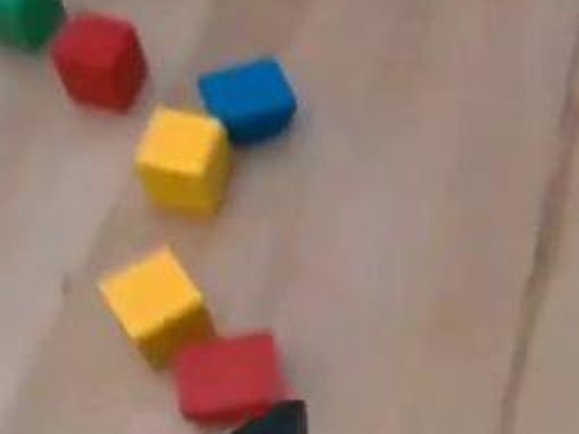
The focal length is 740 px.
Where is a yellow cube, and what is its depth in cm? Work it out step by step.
Location: (157, 301)
Endpoints: (132, 266), (182, 342)
Size in pixels = √((182 - 132)² + (342 - 266)²) = 91 px
Actual size ≈ 3.5 cm
Depth = focal length · actual size / size in pixels = 740 · 3.5 / 91 = 28.5 cm
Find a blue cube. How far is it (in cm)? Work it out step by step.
Location: (248, 94)
Endpoints: (232, 66), (268, 137)
Size in pixels = √((268 - 232)² + (137 - 66)²) = 80 px
Actual size ≈ 3.7 cm
Depth = focal length · actual size / size in pixels = 740 · 3.7 / 80 = 34.2 cm
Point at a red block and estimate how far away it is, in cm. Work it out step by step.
Location: (101, 67)
Endpoints: (90, 103), (109, 16)
Size in pixels = √((109 - 90)² + (103 - 16)²) = 89 px
Actual size ≈ 4.0 cm
Depth = focal length · actual size / size in pixels = 740 · 4.0 / 89 = 33.3 cm
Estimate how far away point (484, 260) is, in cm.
32.8
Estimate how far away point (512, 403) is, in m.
0.30
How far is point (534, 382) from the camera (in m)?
0.30
